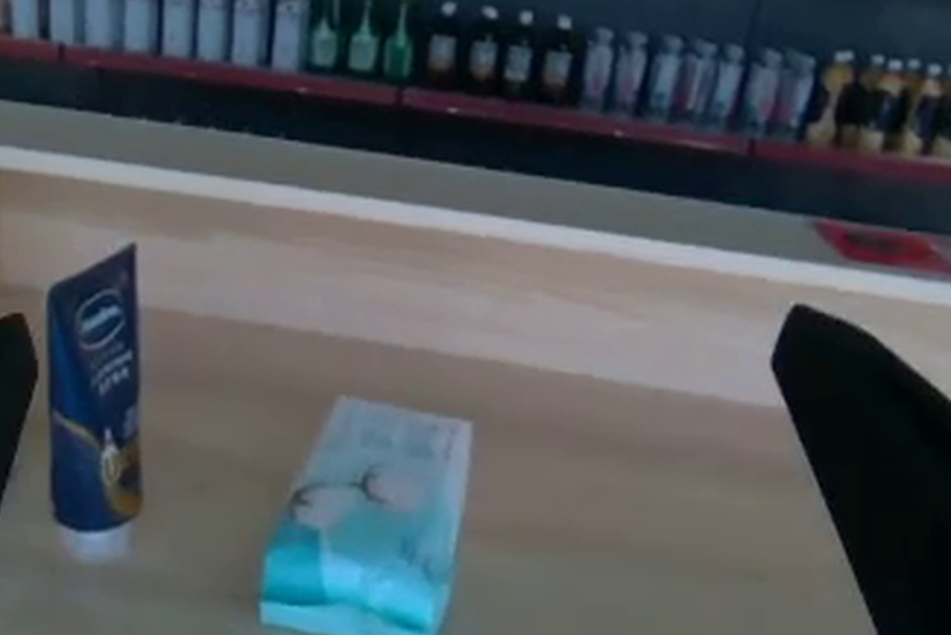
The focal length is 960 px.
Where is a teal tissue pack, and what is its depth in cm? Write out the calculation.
Pixel: (361, 554)
Opposite edges: (285, 506), (454, 541)
Apparent size = √((454 - 285)² + (541 - 506)²) = 173 px
True size ≈ 10.1 cm
Depth = focal length · true size / apparent size = 960 · 10.1 / 173 = 56.0 cm
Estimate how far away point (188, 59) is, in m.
2.33
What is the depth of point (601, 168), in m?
2.39
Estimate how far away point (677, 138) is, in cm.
219.3
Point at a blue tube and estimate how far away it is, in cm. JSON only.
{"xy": [95, 297], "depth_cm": 49.9}
